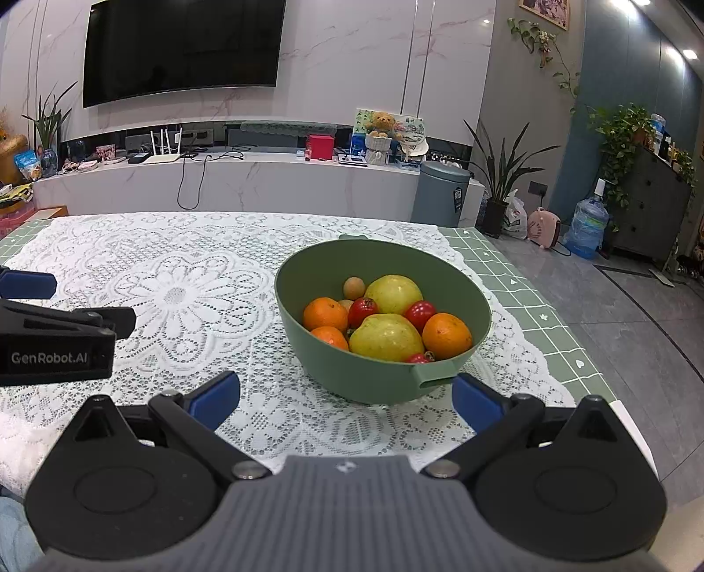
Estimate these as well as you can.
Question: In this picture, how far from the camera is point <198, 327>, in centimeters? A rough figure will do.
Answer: 34

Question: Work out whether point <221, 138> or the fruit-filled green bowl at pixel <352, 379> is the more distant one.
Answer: point <221, 138>

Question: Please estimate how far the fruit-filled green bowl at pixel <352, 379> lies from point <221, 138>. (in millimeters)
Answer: 1874

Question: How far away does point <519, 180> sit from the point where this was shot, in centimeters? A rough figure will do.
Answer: 195

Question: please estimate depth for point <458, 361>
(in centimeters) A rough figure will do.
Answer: 22

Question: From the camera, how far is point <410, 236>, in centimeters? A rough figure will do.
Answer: 61

